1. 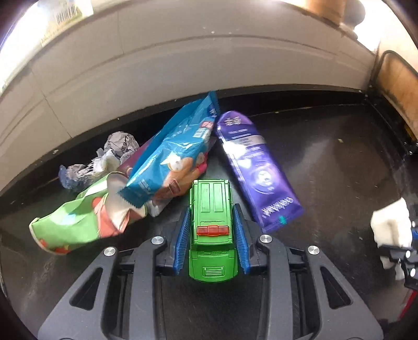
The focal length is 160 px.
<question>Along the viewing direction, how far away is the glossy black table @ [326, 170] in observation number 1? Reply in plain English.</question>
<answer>I'd say 0.168 m.</answer>
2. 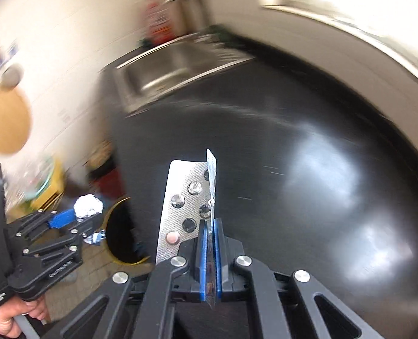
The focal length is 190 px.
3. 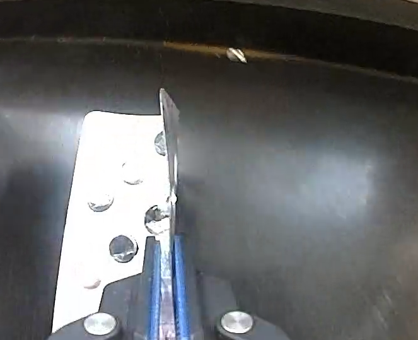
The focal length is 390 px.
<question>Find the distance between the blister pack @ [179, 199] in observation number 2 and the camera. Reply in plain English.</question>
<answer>Depth: 0.146 m.</answer>
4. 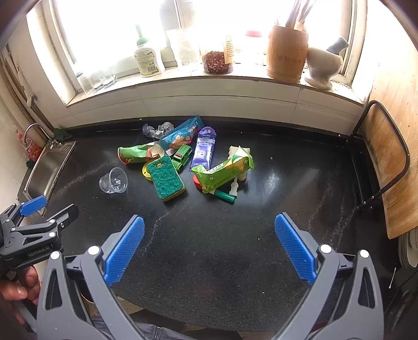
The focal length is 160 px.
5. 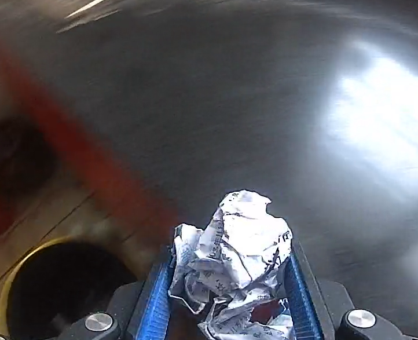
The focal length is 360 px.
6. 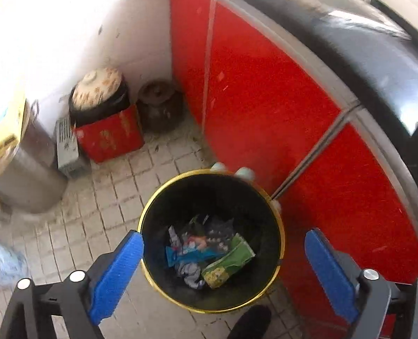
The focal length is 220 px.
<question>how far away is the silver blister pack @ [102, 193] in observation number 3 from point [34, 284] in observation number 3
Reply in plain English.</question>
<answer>About 0.072 m, straight-line.</answer>
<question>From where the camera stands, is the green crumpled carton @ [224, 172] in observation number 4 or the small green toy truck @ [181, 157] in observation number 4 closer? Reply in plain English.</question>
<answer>The green crumpled carton is closest.</answer>
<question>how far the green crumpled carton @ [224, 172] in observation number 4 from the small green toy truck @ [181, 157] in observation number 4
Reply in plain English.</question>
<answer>Straight line: 0.137 m.</answer>
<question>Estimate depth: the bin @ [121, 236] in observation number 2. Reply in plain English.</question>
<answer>Around 0.658 m.</answer>
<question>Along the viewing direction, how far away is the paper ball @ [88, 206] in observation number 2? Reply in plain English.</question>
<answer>Depth: 0.190 m.</answer>
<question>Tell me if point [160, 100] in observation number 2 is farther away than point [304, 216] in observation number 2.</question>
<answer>yes</answer>
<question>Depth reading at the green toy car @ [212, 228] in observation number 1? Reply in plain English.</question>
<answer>Around 0.097 m.</answer>
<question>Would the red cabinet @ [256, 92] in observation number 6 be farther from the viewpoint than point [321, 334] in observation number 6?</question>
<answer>no</answer>
